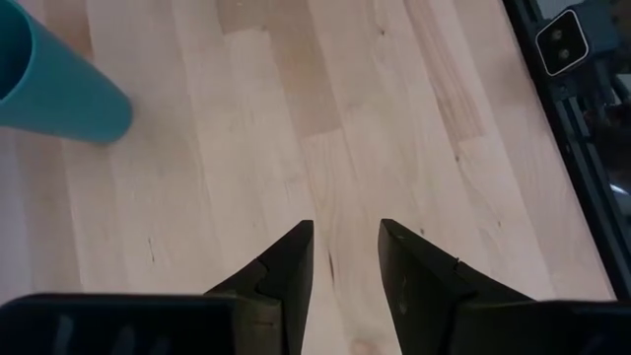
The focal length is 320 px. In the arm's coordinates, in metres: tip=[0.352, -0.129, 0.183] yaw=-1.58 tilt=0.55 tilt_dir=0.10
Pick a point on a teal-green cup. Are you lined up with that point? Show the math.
Teal-green cup: at (62, 102)
Going straight down, the gripper lands at: (344, 242)
Error right in the image ~ -0.205 m
Error up in the image ~ 0.101 m
Image right, in the arm's axes = (cos(yaw), sin(yaw)) = (cos(-1.58), sin(-1.58)) = (-0.009, -1.000)
Image up, in the arm's axes = (-sin(yaw), cos(yaw)) = (1.000, -0.009)
Move = error right * image right + error up * image up = -0.205 * (-0.009, -1.000) + 0.101 * (1.000, -0.009) = (0.103, 0.204) m
Target = tip + move = (0.352, -0.129) + (0.103, 0.204) = (0.455, 0.075) m
Distance to move = sqrt(0.103**2 + 0.204**2) = 0.229 m
Lined up (within 0.02 m)? 0.229 >= 0.02, so no
